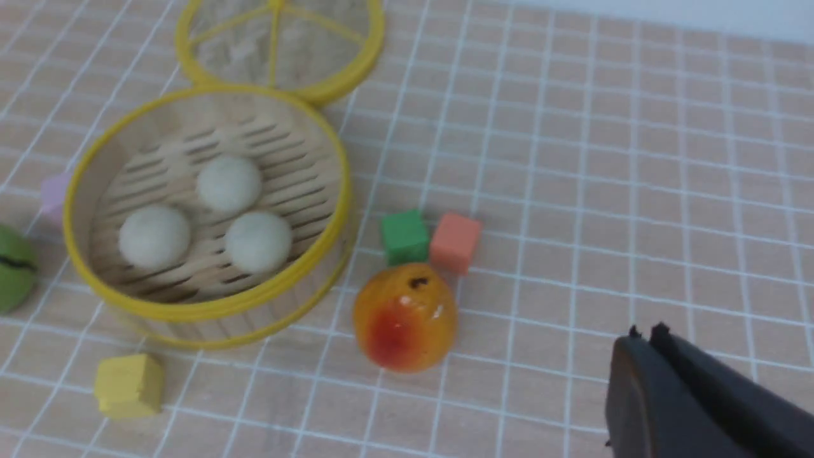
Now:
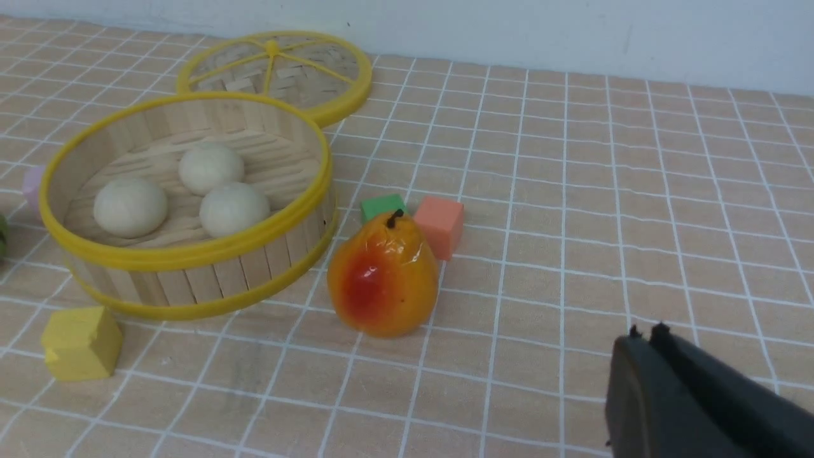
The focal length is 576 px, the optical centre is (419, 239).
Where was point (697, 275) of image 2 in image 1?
[702, 288]
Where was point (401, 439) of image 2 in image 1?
out of view
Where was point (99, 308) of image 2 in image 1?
[142, 354]
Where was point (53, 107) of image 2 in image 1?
[47, 76]
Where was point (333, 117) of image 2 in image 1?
[343, 88]
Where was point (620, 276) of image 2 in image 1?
[629, 292]
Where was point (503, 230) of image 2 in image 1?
[519, 238]
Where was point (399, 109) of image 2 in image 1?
[412, 74]
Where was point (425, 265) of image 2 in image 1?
[446, 317]
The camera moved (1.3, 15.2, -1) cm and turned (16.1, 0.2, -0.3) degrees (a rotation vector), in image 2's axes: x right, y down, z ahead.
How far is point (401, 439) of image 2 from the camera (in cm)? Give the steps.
Match in image 1: out of view, so can't triangulate
Depth by eye ~ 36.3 cm
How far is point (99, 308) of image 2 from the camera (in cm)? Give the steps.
Match in image 1: (142, 354)
Lens distortion: small
Without the rotation = (142, 354) rotated by (-16.1, -0.2, 0.3) degrees = (109, 536)
Parallax in y = 536 - 308 = 228 px
Pixels from centre = 536 - 239 = 297 px
Depth = (focal length * move down - pixels from centre * move ahead) / parallax = (576 * 15.2 - 297 * (-1)) / 228 = (8755.2 - (-297)) / 228 = 9052.2 / 228 = 39.7 cm
